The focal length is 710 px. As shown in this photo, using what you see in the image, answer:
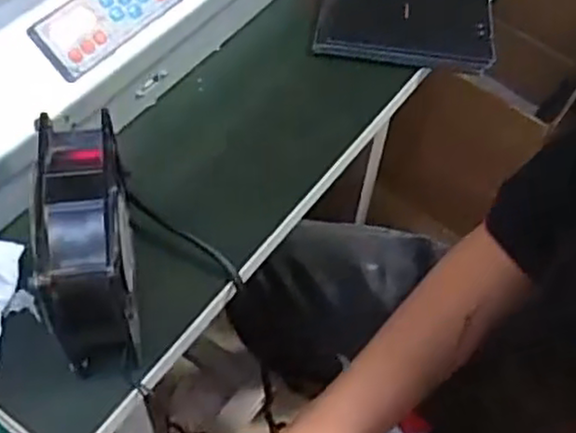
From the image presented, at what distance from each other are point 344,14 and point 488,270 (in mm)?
314

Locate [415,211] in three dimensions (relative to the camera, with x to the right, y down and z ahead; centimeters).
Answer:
(18.9, -0.8, 104.7)

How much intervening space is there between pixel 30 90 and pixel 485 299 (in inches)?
12.11

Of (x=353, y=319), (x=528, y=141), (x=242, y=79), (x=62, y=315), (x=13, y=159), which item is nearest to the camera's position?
(x=62, y=315)

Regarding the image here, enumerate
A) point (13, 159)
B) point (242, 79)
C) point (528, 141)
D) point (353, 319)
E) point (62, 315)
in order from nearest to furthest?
point (62, 315), point (13, 159), point (242, 79), point (353, 319), point (528, 141)

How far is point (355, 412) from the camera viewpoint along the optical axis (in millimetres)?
356

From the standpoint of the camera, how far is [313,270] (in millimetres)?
721

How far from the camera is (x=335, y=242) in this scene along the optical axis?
29.31 inches

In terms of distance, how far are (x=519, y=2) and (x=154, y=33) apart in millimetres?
710

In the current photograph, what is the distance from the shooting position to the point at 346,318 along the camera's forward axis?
700mm

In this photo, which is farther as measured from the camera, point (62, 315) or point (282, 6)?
point (282, 6)

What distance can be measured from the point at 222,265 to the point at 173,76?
0.18 metres

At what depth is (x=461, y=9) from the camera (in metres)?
0.64

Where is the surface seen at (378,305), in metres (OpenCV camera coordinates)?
(0.087, 0.085, 0.673)

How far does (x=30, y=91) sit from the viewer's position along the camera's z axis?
45.0 cm

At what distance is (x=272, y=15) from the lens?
64.4cm

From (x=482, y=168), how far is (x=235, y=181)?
55.4cm

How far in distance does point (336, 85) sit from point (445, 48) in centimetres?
10.3

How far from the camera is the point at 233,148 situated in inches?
22.21

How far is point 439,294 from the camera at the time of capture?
16.26 inches

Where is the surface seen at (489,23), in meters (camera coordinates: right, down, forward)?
(0.182, -0.174, 0.634)

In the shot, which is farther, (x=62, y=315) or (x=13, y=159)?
(x=13, y=159)

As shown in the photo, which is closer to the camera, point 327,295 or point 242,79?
point 242,79
